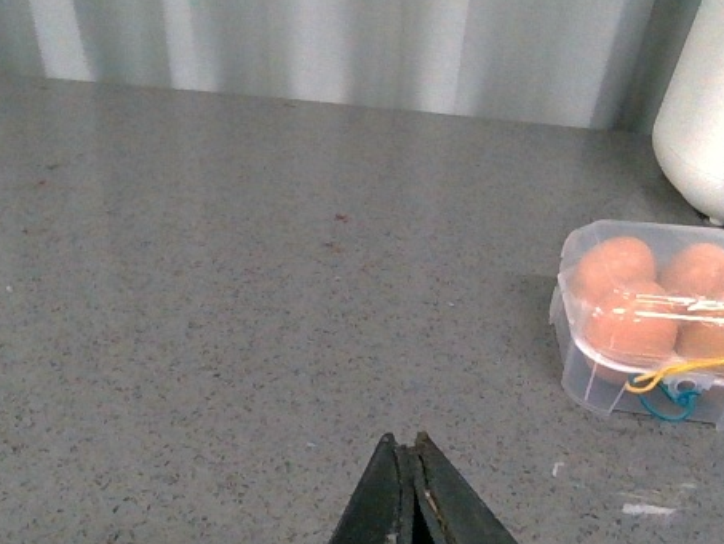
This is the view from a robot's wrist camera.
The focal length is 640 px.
What's the spatial distance between the spot at pixel 80,293 and the spot at pixel 95,12 (millimeters)? Leave out the unit.
Answer:
472
Please tell me the depth of the spot at pixel 365,36 as seen from the camera. Report lengths in millimeters. Leave out the unit.
Answer:
708
Can you tell if the spot at pixel 95,12 is closer to the camera than the spot at pixel 628,383? True or false?
Answer:
False.
